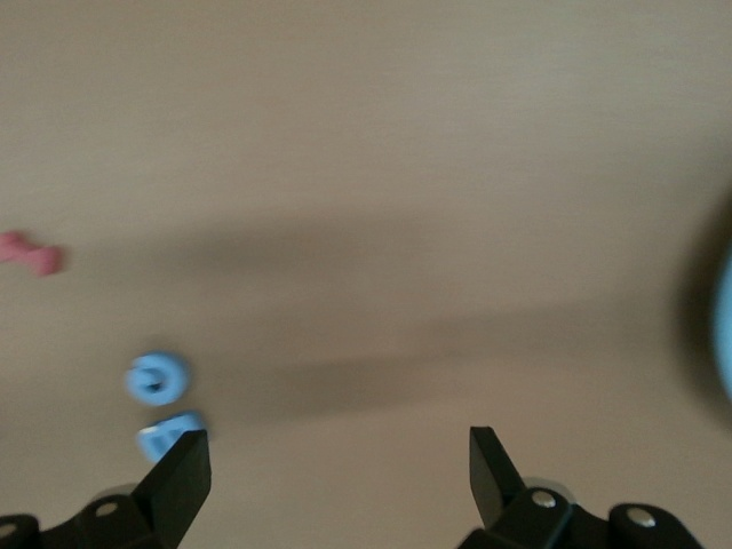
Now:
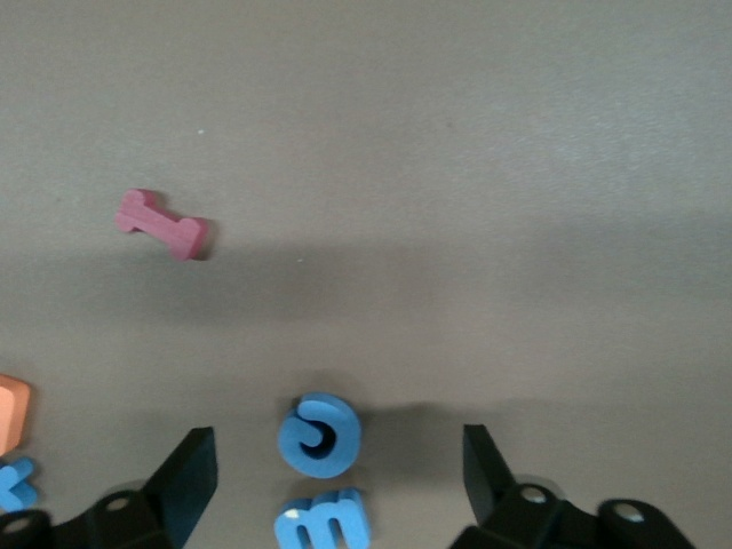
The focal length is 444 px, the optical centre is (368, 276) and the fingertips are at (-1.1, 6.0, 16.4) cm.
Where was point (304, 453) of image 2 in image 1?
[148, 390]
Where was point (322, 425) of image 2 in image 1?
[156, 371]
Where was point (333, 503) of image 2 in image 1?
[172, 420]
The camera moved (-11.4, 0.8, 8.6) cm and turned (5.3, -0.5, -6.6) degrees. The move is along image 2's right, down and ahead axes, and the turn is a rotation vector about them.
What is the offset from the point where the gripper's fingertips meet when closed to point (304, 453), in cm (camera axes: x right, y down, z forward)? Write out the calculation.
In image 1: (148, 390)
Lens distortion: small
Without the rotation = (148, 390) rotated by (-5.3, 0.5, 6.6) degrees = (133, 407)
Disparity in x = 133 - 304 = -171 px
Pixels from centre = 133 - 368 = -235 px
Depth = (focal length * move right - pixels from centre * move ahead) / disparity = (444 * (-11.4) - (-235) * 8.6) / (-171) = (-5061.6 - (-2021)) / (-171) = -3040.6 / (-171) = 17.8 cm
Right of the camera = (x - centre x) * depth / focal length = (304 - 368) * 17.8 / 444 = -2.6 cm
Down from the camera = (y - centre y) * depth / focal length = (453 - 276) * 17.8 / 444 = 7.1 cm
From the fingertips = (right, down, depth) - fingertips = (-2.6, 7.1, 17.8) - (-1.1, 6.0, 16.4) = (-1.5, 1.1, 1.4) cm
Between the fingers? maybe
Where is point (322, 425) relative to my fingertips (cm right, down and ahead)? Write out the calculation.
In image 1: (156, 371)
Lens distortion: small
Without the rotation = (156, 371) rotated by (-5.3, 0.5, 6.6) degrees = (144, 389)
Disparity in x = 144 - 322 = -178 px
Pixels from centre = 144 - 368 = -224 px
Depth = (focal length * move right - pixels from centre * move ahead) / disparity = (444 * (-11.4) - (-224) * 8.6) / (-178) = (-5061.6 - (-1926.4)) / (-178) = -3135.2 / (-178) = 17.6 cm
Right of the camera = (x - centre x) * depth / focal length = (322 - 368) * 17.6 / 444 = -1.8 cm
Down from the camera = (y - centre y) * depth / focal length = (425 - 276) * 17.6 / 444 = 5.9 cm
From the fingertips = (right, down, depth) - fingertips = (-1.8, 5.9, 17.6) - (-1.1, 6.0, 16.4) = (-0.7, -0.1, 1.2) cm
Between the fingers? maybe
